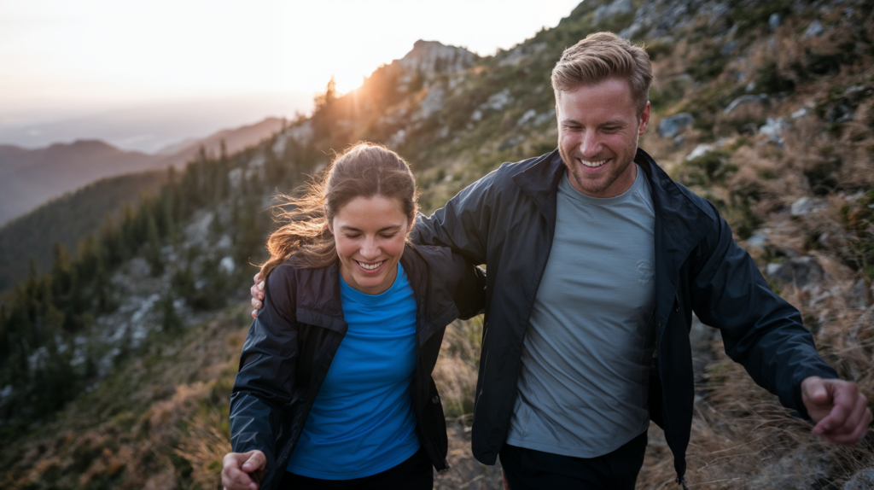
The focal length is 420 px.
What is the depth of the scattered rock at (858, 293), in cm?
294.7
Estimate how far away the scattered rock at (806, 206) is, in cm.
426.2
